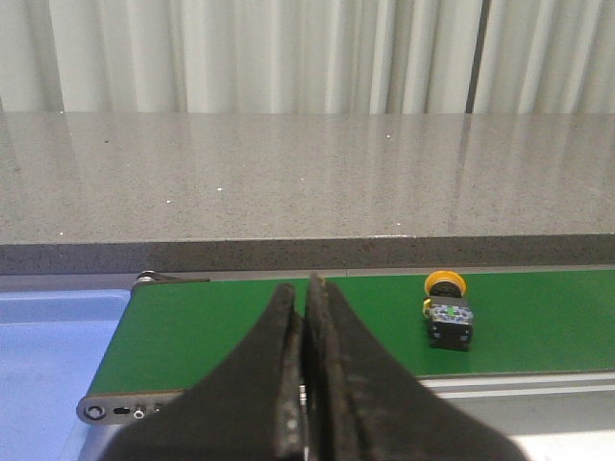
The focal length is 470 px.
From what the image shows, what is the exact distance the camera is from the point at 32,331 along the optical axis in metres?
0.527

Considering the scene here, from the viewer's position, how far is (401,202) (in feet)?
2.116

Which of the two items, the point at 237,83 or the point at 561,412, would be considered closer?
the point at 561,412

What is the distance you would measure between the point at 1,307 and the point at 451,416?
0.602m

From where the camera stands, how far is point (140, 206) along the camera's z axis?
616mm

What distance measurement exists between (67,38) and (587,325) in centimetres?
109.3

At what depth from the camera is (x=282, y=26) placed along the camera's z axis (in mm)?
1063

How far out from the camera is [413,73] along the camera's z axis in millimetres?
1142

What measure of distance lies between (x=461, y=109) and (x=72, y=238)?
96.2cm

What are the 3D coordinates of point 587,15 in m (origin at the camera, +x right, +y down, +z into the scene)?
(0.649, -0.450, 1.103)

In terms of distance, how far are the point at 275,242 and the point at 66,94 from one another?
0.797m

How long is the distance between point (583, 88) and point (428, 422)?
133.4 cm

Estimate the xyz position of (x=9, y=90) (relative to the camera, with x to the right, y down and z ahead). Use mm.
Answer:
(-678, -269, 1077)

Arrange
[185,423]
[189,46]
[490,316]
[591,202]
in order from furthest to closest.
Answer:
[189,46] → [591,202] → [490,316] → [185,423]

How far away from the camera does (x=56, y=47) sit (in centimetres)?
104.0

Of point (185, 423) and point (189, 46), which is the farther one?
point (189, 46)

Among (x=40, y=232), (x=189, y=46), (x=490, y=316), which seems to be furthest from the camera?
(x=189, y=46)

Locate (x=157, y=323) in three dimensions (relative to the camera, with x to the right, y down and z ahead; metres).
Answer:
(-0.139, 0.105, 0.436)

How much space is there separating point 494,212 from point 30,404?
55.7 centimetres

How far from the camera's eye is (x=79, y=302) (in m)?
0.542

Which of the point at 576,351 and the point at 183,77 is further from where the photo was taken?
the point at 183,77

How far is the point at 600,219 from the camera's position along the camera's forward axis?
23.77 inches

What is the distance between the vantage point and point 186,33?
1055mm
